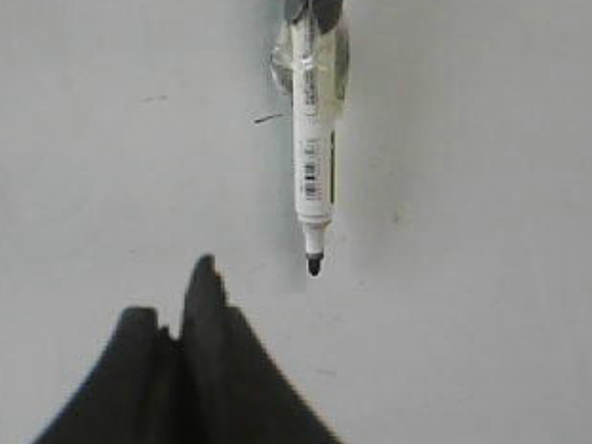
how far away is point x=269, y=401 from point x=303, y=298
I need it in mm.
Approx. 287 mm.
Please tell me the depth of point x=482, y=303 as seen from the camera. I need it in mm.
Approx. 390 mm.
please estimate depth for point x=303, y=298
I need it in mm.
Approx. 384 mm.
Camera-to-point x=385, y=201 range (mm)?
Approx. 375 mm.
Is point x=269, y=401 less than 64 mm out from the lens? Return a boolean.
False
Measure how far point x=482, y=303 and point x=387, y=155 are from each other. I need it in mm.
Approx. 73 mm.
Depth to point x=109, y=433, please. I need it in mm.
Approx. 88 mm.
Straight-line distance, point x=385, y=201 to point x=88, y=401 (mm)?
Approx. 285 mm.
